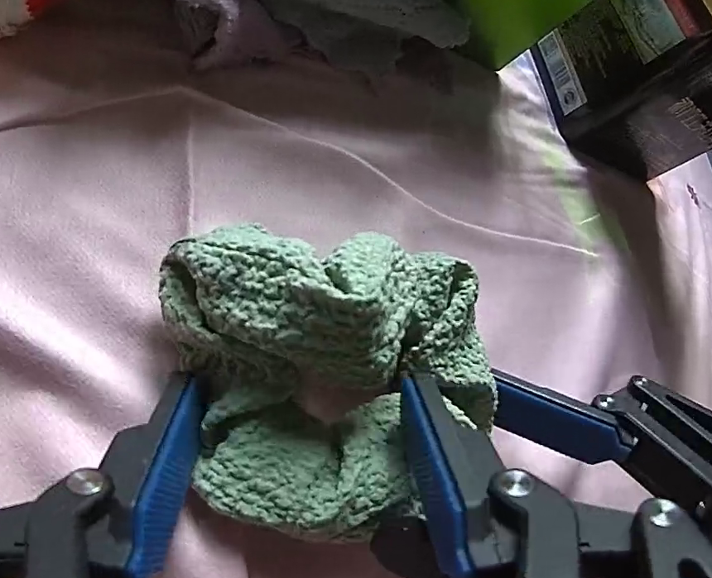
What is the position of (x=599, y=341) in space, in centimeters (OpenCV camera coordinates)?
(11.9, 2.7, 22.6)

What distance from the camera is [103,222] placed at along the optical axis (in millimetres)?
121

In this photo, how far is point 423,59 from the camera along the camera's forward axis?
218 mm

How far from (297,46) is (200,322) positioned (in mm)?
118

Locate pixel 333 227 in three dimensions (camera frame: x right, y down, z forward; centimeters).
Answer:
(-0.7, -1.9, 16.1)

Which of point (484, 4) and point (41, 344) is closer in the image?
point (41, 344)

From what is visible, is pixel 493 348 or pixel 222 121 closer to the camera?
pixel 222 121

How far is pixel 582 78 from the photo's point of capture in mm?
263

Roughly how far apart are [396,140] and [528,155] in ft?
0.30

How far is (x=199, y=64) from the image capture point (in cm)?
14.7

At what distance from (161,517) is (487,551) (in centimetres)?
5.6

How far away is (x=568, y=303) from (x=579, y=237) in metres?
0.04

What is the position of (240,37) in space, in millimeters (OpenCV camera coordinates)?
(-35, -79, 142)

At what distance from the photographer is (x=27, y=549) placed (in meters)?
0.06

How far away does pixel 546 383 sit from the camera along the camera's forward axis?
19.6 centimetres

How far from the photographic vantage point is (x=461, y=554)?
0.07 m

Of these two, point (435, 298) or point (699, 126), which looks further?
point (699, 126)

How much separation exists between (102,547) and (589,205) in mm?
280

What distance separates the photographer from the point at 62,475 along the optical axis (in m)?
0.10

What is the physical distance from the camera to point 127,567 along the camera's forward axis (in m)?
0.06

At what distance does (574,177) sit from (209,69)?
0.21 m

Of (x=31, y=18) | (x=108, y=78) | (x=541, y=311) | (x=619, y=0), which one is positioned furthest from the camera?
(x=619, y=0)

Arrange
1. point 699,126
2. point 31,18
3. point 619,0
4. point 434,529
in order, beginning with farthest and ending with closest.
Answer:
point 699,126 → point 619,0 → point 31,18 → point 434,529
